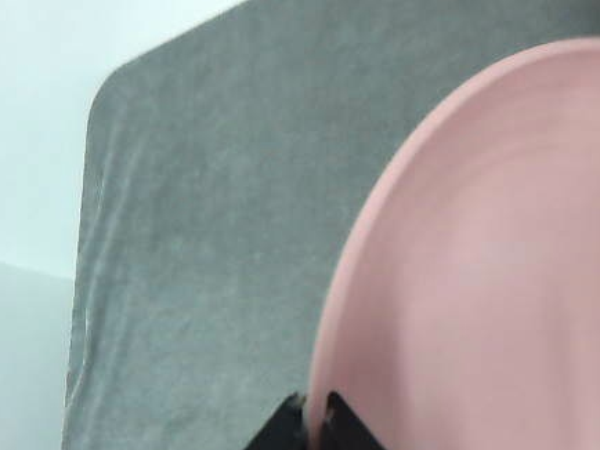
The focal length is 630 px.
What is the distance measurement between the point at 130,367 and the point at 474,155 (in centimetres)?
46.1

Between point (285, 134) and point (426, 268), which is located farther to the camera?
point (285, 134)

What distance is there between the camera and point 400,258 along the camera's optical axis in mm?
179

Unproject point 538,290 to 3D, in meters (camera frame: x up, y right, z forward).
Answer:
(-0.021, 0.077, 0.201)

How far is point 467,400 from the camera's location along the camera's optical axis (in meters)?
0.188

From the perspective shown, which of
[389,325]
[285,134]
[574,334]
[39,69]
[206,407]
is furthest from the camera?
[39,69]

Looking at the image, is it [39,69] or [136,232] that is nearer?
[136,232]

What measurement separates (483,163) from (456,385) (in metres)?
0.068

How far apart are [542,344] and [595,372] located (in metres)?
0.020

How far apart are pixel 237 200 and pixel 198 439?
204 millimetres

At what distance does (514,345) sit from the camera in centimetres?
19.6

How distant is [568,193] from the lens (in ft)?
0.664

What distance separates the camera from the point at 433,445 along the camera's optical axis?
18.1cm

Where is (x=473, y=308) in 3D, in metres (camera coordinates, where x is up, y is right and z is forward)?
(-0.026, 0.054, 0.194)

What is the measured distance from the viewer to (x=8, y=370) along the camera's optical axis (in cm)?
123.5

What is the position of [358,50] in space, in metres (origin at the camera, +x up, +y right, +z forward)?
(0.141, 0.047, 0.516)

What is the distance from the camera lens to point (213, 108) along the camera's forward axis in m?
0.605

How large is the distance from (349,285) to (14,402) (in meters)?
1.273

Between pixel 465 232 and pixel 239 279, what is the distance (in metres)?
0.348

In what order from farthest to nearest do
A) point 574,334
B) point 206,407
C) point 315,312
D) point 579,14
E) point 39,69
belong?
point 39,69 → point 206,407 → point 315,312 → point 579,14 → point 574,334

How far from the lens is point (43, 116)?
2.650 feet

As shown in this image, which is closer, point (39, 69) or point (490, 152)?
point (490, 152)

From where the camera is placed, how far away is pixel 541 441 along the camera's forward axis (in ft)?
0.628
